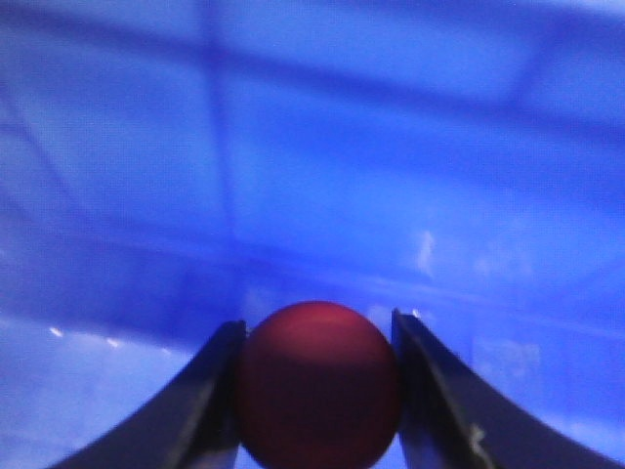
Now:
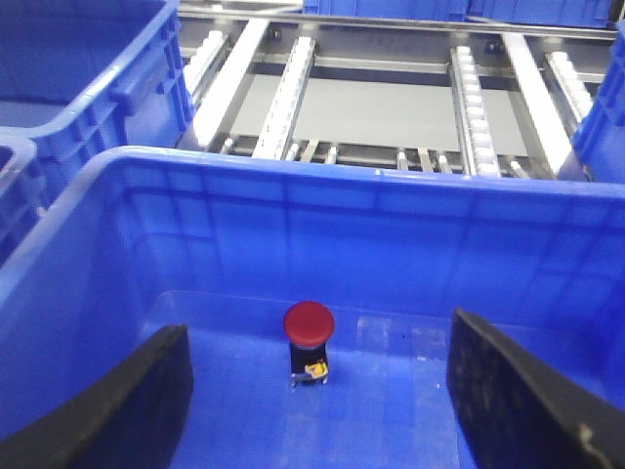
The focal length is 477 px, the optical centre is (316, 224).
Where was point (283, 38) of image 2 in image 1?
out of view
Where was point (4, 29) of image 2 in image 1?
out of view
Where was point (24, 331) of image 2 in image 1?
out of view
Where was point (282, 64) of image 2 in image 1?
out of view
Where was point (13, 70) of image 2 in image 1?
out of view
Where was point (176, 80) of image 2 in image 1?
out of view
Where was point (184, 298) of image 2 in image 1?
out of view
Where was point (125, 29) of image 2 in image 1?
out of view
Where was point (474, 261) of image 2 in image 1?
out of view
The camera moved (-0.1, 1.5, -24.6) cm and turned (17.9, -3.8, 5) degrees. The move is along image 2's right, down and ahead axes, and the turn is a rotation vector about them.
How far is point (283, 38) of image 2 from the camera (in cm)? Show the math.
Match in image 1: out of view, so can't triangulate
Depth ≈ 93.5 cm
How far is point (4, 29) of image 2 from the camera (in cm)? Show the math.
Match in image 1: out of view, so can't triangulate
Depth ≈ 65.5 cm
